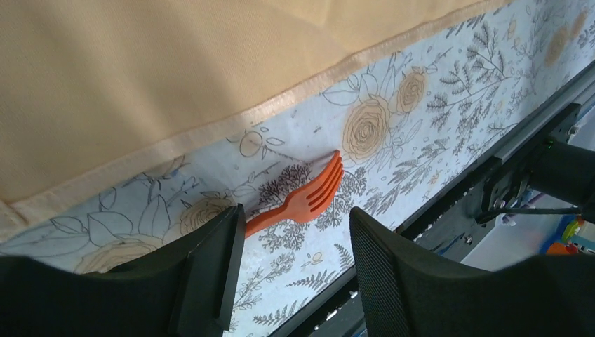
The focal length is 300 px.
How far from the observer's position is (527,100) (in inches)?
12.14

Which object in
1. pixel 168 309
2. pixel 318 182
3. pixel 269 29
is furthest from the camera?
pixel 318 182

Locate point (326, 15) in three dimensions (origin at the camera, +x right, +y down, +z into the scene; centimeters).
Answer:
(1.3, -7.2, 13.7)

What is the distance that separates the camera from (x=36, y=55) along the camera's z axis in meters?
0.088

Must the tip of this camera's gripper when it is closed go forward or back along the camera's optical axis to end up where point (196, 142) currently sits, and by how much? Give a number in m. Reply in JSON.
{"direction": "back", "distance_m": 0.023}

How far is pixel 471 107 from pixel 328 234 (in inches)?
6.38

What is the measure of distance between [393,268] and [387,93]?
0.131 meters

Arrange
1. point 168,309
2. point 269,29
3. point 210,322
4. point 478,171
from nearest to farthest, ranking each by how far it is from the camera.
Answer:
point 168,309, point 210,322, point 269,29, point 478,171

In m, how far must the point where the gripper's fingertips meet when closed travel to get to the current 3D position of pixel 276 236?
0.035

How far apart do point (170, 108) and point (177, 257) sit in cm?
6.0

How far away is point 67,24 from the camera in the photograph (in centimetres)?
8.9

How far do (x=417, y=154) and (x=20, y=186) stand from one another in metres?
0.224

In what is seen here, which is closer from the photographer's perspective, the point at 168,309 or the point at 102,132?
the point at 168,309

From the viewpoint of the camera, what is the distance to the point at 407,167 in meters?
0.227

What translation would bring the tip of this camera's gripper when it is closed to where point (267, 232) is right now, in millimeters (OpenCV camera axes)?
(-15, 15, 21)

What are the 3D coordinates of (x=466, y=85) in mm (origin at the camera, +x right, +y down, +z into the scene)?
(128, -66, 230)

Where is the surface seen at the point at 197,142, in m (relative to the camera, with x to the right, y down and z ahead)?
(-0.043, -0.012, 0.127)

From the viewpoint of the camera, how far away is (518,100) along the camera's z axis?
0.971 feet

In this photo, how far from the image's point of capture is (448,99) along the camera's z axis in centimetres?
22.3

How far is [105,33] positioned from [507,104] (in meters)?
0.324

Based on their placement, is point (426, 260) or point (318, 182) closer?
point (426, 260)

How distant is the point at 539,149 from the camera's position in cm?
34.8

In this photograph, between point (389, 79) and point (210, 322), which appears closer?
point (210, 322)

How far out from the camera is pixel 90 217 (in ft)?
0.374

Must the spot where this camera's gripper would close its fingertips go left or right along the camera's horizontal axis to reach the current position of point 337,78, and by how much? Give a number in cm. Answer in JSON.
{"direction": "right", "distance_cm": 2.2}

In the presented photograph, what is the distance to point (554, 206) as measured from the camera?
0.425m

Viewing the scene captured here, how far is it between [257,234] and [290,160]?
45mm
